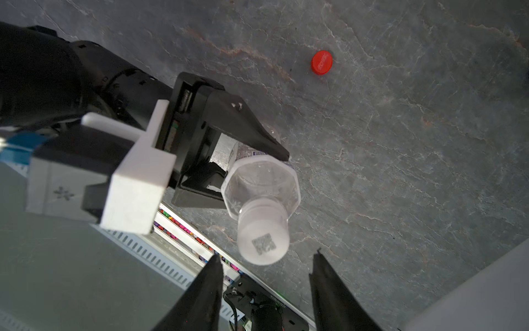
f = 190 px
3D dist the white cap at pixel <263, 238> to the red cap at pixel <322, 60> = 25.1 centimetres
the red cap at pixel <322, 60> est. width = 3.0 centimetres
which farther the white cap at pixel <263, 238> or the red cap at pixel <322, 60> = The red cap
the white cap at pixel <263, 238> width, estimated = 2.8 centimetres
